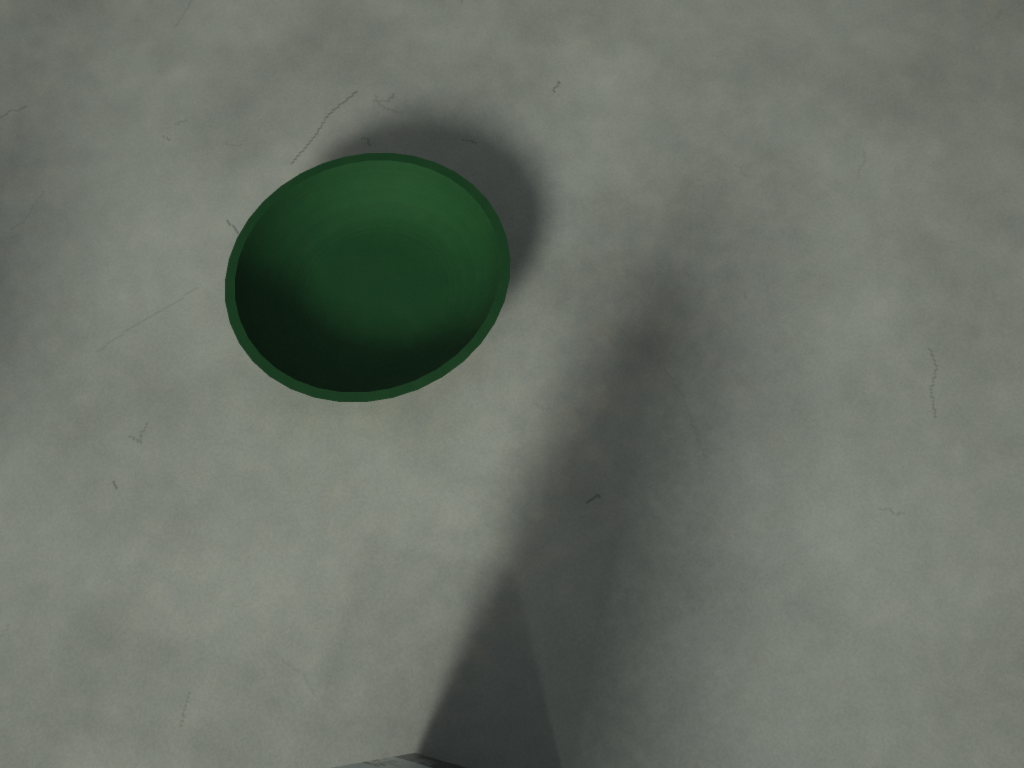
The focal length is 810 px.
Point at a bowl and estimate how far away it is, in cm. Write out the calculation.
Location: (367, 277)
Edges: (225, 277), (509, 277)
Apparent span = 509 - 225 = 284 px
Real span ~ 8.6 cm
Depth = focal length * real span / apparent span = 810 * 8.6 / 284 = 24.5 cm
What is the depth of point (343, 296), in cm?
25.8
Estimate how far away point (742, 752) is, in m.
0.205
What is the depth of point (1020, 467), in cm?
23.0
